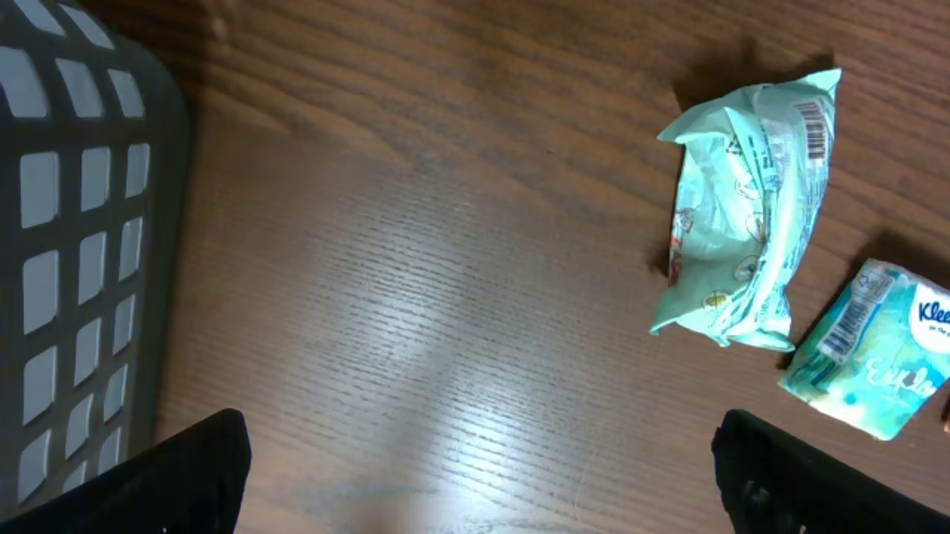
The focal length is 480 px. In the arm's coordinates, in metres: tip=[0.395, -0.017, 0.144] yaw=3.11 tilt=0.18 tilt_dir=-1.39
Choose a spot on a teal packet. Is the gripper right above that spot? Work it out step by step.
Teal packet: at (757, 135)
Going straight down, the gripper lands at: (488, 251)
Offset right in the picture ≈ 0.102 m
Offset up in the picture ≈ 0.059 m
Picture right, in the arm's axes = (cos(yaw), sin(yaw)) = (cos(3.11), sin(3.11)) = (-1.000, 0.032)
Picture up, in the arm's axes = (-sin(yaw), cos(yaw)) = (-0.032, -1.000)
Move = offset right × picture right + offset up × picture up = 0.102 × (-1.000, 0.032) + 0.059 × (-0.032, -1.000) = (-0.104, -0.056) m
Target = tip + move = (0.395, -0.017) + (-0.104, -0.056) = (0.291, -0.073) m
Length of the move = √((-0.104)² + (-0.056)²) = 0.118 m
Lined up (within 0.02 m)? 0.118 ≥ 0.02, so no
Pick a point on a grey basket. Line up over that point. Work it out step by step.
Grey basket: at (94, 120)
Going straight down, the gripper lands at: (488, 251)
Offset right in the picture ≈ -0.132 m
Offset up in the picture ≈ 0.061 m
Picture right, in the arm's axes = (cos(yaw), sin(yaw)) = (cos(3.11), sin(3.11)) = (-1.000, 0.032)
Picture up, in the arm's axes = (-sin(yaw), cos(yaw)) = (-0.032, -1.000)
Move = offset right × picture right + offset up × picture up = -0.132 × (-1.000, 0.032) + 0.061 × (-0.032, -1.000) = (0.130, -0.065) m
Target = tip + move = (0.395, -0.017) + (0.130, -0.065) = (0.525, -0.082) m
Length of the move = √(0.130² + (-0.065)²) = 0.145 m
Lined up already (within 0.02 m)? 0.145 ≥ 0.02, so no
